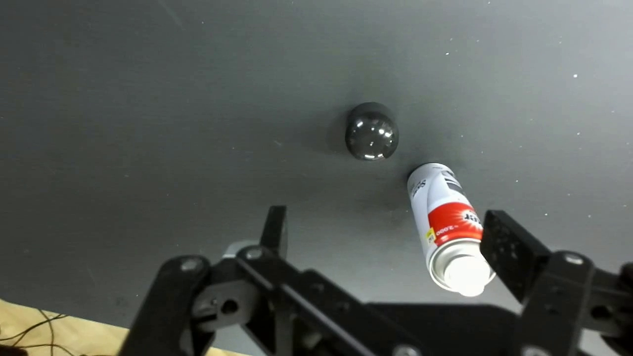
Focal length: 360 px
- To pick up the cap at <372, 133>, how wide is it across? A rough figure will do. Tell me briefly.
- My estimate is 50mm.
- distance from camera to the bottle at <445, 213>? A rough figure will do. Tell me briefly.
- 302mm.
